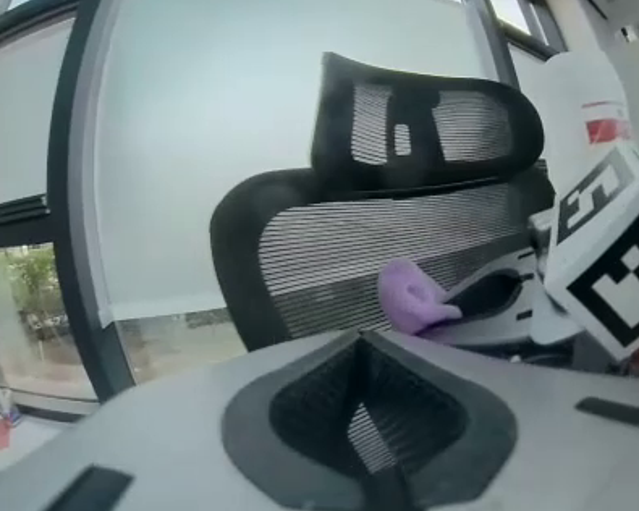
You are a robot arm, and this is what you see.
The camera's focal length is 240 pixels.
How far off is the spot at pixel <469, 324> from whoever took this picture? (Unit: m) approximately 0.151 m
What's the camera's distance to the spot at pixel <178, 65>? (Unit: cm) approximately 59.4 cm
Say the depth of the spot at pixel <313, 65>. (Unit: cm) approximately 67.5 cm
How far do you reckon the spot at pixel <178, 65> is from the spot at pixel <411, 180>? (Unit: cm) approximately 84.0 cm
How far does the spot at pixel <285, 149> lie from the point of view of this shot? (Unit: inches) approximately 28.0 in
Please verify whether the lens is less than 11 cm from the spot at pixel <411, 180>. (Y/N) N
